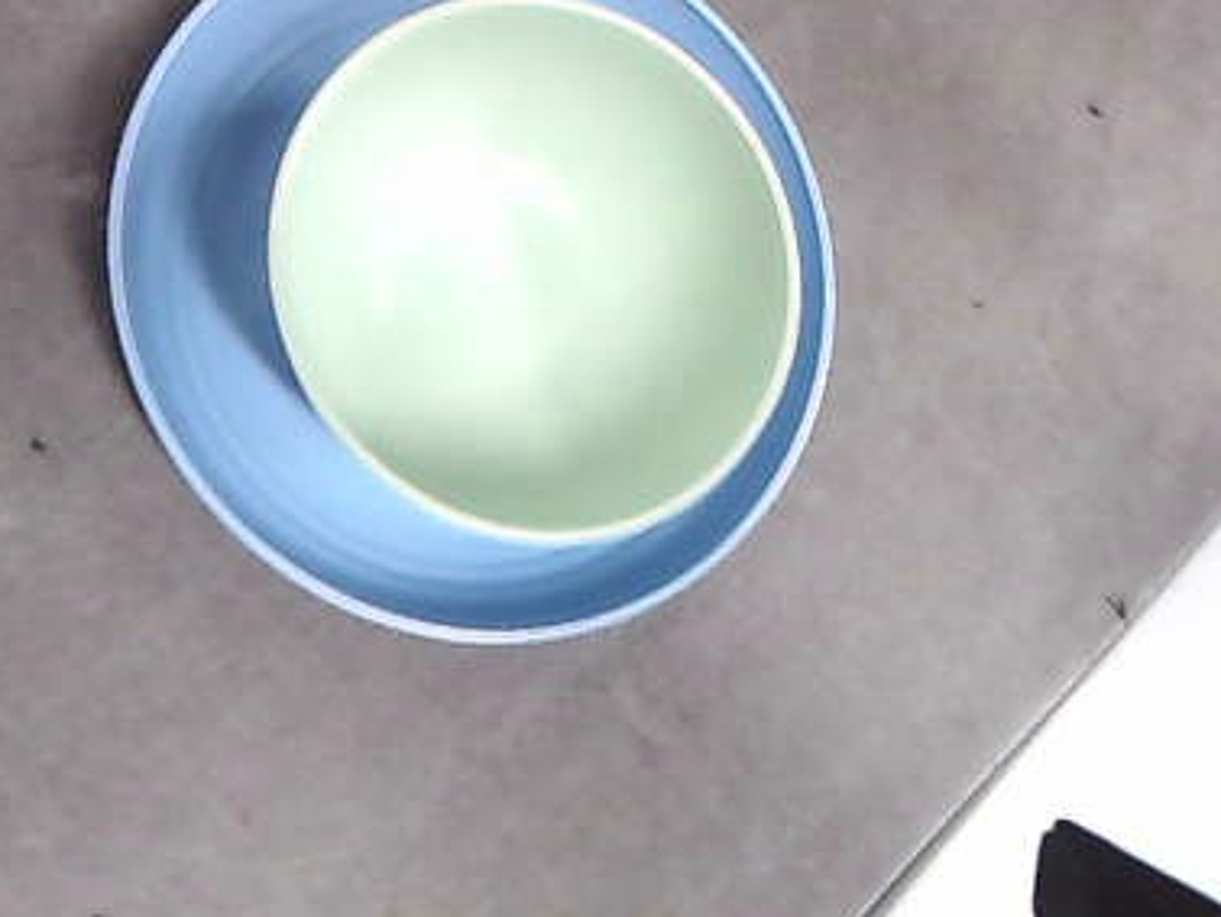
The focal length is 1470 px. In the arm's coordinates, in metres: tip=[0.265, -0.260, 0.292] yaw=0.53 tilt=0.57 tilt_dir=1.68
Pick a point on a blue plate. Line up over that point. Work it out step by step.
Blue plate: pixel (257, 46)
Where the gripper would land: (242, 789)
Gap right in the image ~ -0.001 m
Gap up in the image ~ 0.196 m
Image right, in the arm's axes = (cos(yaw), sin(yaw)) = (cos(0.53), sin(0.53)) = (0.863, 0.506)
Image up, in the arm's axes = (-sin(yaw), cos(yaw)) = (-0.506, 0.863)
Move = gap right * image right + gap up * image up = -0.001 * (0.863, 0.506) + 0.196 * (-0.506, 0.863) = (-0.100, 0.169) m
Target = tip + move = (0.265, -0.260) + (-0.100, 0.169) = (0.165, -0.091) m
Length of the move = sqrt((-0.100)**2 + 0.169**2) = 0.196 m
Lined up already (within 0.02 m)? 0.196 >= 0.02, so no
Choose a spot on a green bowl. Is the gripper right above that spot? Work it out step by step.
Green bowl: pixel (536, 254)
Where the gripper would land: (242, 789)
Gap right in the image ~ 0.078 m
Gap up in the image ~ 0.148 m
Image right, in the arm's axes = (cos(yaw), sin(yaw)) = (cos(0.53), sin(0.53)) = (0.863, 0.506)
Image up, in the arm's axes = (-sin(yaw), cos(yaw)) = (-0.506, 0.863)
Move = gap right * image right + gap up * image up = 0.078 * (0.863, 0.506) + 0.148 * (-0.506, 0.863) = (-0.008, 0.167) m
Target = tip + move = (0.265, -0.260) + (-0.008, 0.167) = (0.257, -0.093) m
Length of the move = sqrt((-0.008)**2 + 0.167**2) = 0.167 m
Lined up (within 0.02 m)? 0.167 >= 0.02, so no
